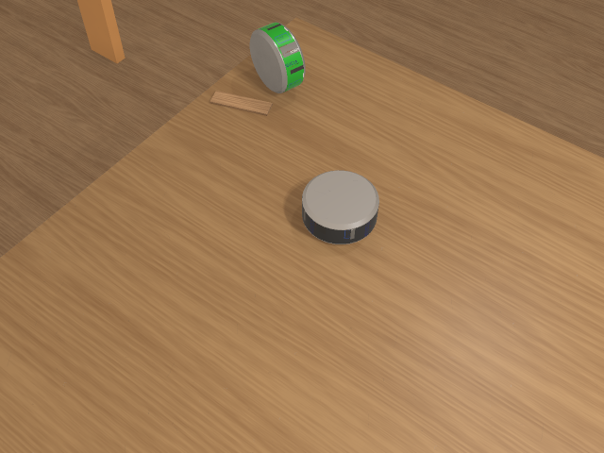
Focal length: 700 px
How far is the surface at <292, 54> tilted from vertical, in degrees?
40°

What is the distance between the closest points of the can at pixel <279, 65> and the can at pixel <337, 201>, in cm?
15 cm

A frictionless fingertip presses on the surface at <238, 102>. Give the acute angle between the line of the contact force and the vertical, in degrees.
2°

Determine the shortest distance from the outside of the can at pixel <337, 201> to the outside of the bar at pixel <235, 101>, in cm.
14 cm

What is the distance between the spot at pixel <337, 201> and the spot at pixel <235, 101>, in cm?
23 cm

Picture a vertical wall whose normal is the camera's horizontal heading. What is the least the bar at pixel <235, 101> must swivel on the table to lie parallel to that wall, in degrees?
17°

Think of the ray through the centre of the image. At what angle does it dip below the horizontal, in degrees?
52°

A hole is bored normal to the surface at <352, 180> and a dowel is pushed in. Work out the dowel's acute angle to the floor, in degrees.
90°

